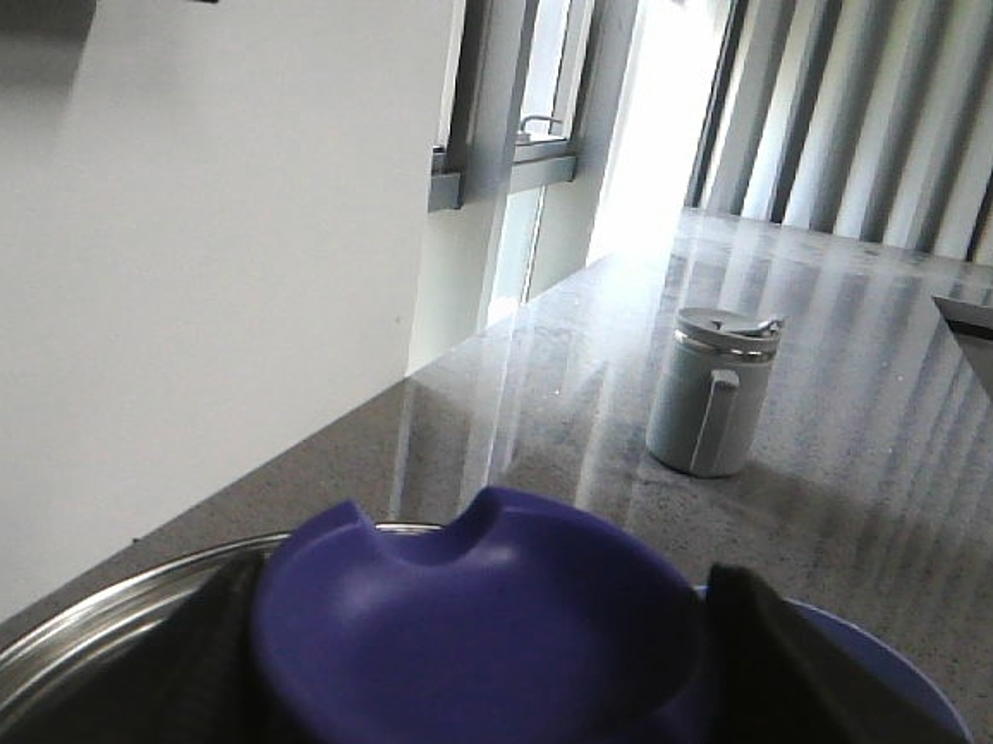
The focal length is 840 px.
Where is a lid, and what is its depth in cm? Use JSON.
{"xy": [717, 327], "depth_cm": 70.4}
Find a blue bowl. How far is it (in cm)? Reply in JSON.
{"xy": [505, 662], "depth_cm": 10.1}
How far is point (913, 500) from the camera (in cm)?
72.4
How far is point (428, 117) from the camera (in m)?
0.697
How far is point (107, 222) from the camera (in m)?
0.404
